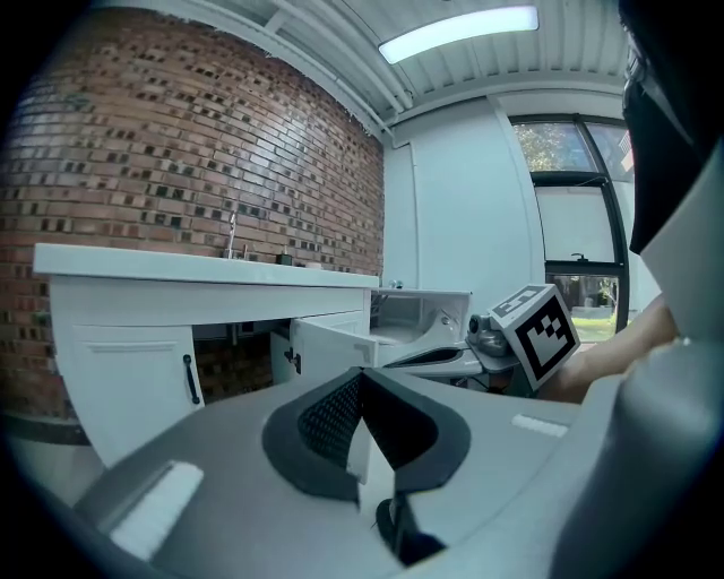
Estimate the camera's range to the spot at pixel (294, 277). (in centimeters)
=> About 43.0 cm.
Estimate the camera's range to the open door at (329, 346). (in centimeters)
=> About 38.4 cm.
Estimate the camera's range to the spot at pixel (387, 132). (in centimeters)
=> About 174.8 cm.
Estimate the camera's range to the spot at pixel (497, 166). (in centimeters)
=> About 106.3 cm.
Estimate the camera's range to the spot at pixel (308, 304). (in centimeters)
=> About 50.7 cm.
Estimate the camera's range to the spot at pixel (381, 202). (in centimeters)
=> About 176.0 cm.
